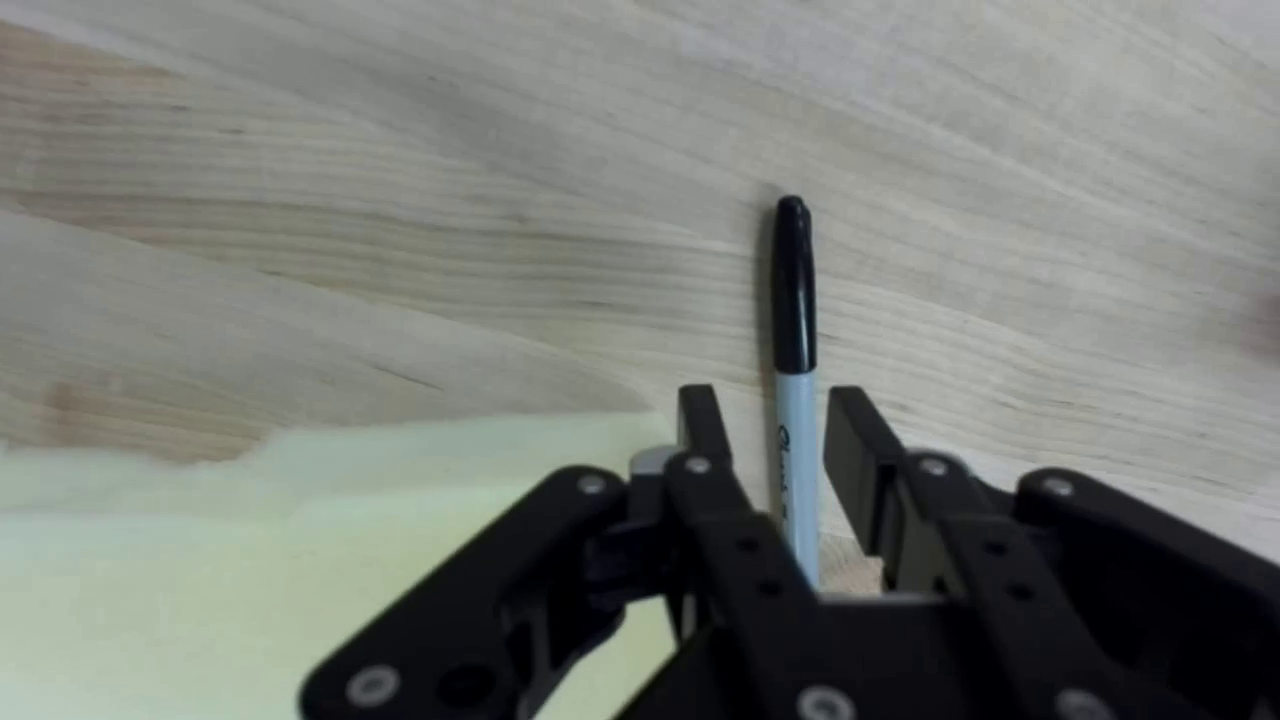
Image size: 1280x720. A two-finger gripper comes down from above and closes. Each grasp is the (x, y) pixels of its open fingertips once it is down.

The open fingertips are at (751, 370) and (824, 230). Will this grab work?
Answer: No

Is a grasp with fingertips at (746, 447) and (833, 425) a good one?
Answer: Yes

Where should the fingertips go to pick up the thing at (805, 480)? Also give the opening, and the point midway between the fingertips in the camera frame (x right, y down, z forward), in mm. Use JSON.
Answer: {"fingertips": [[734, 389], [843, 373]], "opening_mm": 34, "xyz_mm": [44, 6, 223]}

